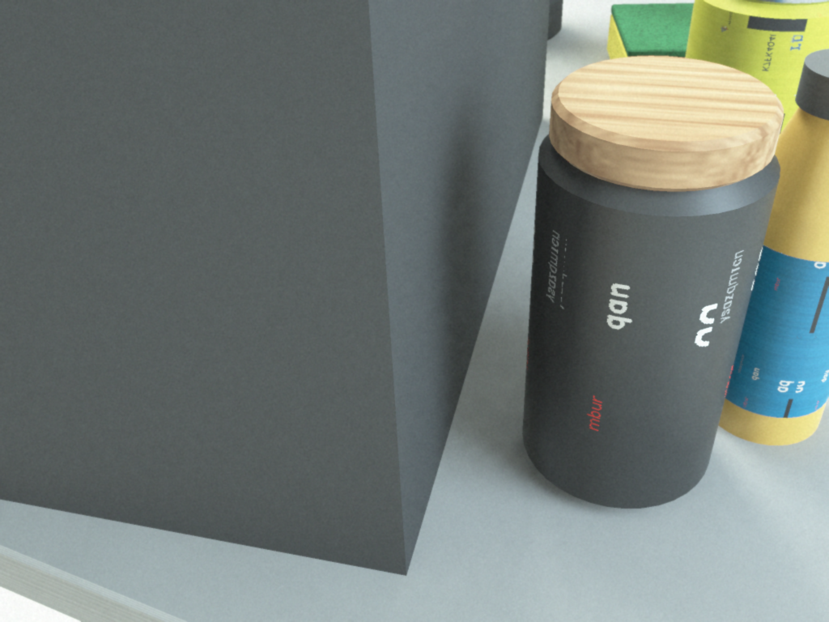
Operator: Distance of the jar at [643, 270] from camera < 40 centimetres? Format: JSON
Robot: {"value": true}
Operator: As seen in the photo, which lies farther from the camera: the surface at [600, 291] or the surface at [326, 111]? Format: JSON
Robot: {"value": "surface at [600, 291]"}
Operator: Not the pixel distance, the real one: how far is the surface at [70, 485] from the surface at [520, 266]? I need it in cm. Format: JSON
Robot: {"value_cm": 23.9}
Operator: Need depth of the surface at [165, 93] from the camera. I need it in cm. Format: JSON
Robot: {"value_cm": 20.2}
